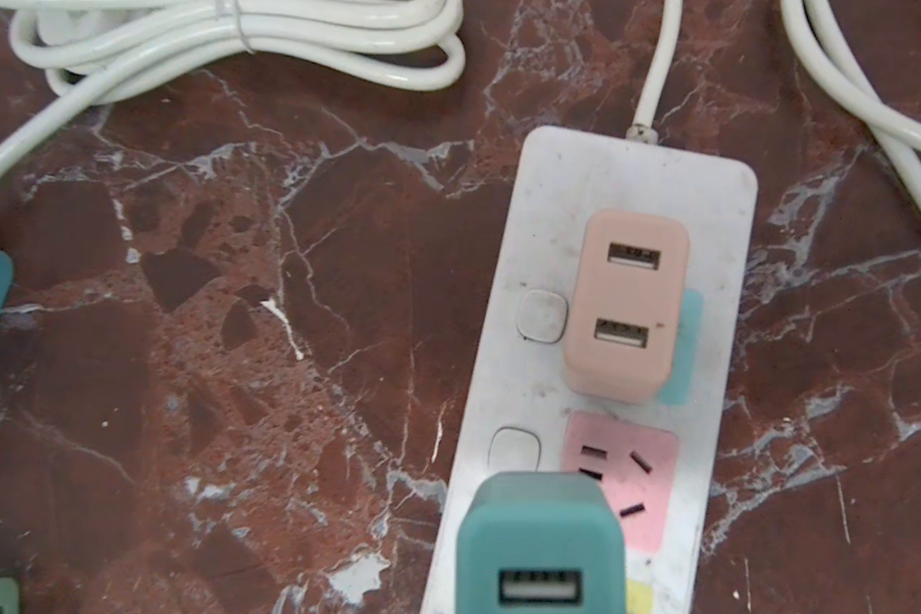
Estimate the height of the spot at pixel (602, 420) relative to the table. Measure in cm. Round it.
3
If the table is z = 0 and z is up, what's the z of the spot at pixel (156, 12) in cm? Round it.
3
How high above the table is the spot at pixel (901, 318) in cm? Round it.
0
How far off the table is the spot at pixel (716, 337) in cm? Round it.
3
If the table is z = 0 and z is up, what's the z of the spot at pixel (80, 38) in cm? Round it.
3
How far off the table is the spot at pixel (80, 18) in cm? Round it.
3
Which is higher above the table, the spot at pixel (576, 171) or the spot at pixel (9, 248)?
spot at pixel (576, 171)
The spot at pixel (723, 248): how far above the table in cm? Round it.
3
